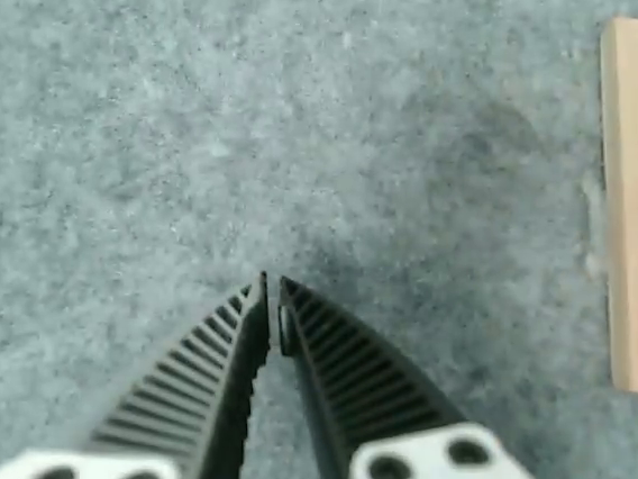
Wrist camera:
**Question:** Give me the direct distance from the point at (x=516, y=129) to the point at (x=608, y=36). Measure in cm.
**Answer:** About 4.2 cm

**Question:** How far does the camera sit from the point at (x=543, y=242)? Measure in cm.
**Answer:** About 15.2 cm

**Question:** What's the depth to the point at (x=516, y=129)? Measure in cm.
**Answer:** About 15.7 cm

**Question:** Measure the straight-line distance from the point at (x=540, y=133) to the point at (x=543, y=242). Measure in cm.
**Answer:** About 3.4 cm

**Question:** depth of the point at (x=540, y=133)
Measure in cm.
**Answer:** About 15.8 cm

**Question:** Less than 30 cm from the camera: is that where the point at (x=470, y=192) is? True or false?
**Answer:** True

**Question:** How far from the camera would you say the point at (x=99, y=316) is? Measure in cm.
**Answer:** About 14.2 cm

